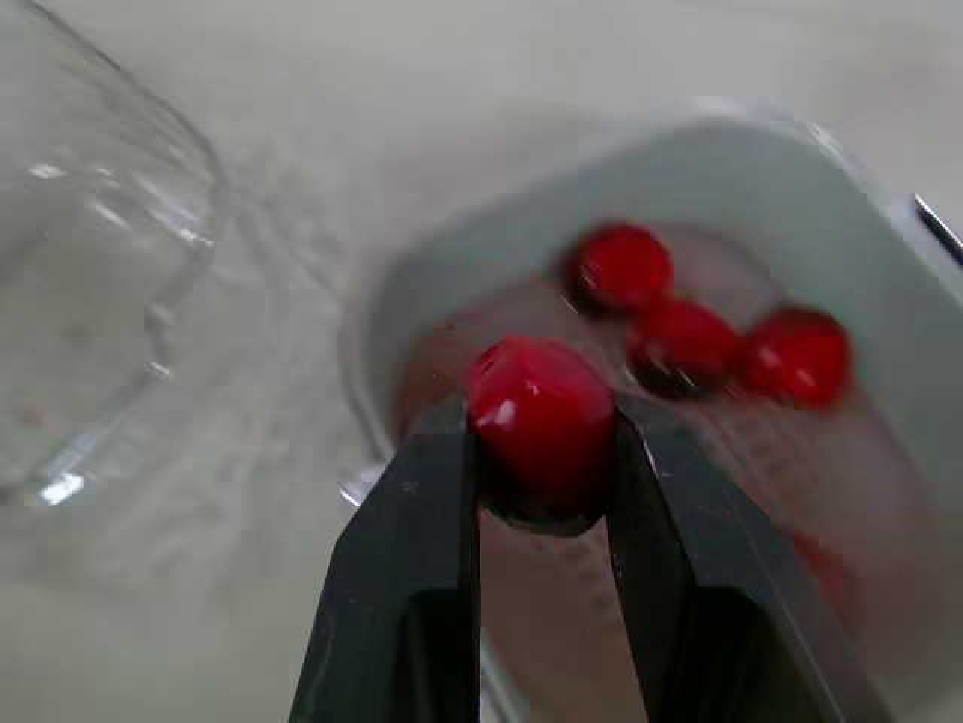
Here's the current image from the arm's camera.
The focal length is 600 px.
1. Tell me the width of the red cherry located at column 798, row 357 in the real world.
3.0 cm.
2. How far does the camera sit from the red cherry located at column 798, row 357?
17.4 cm.
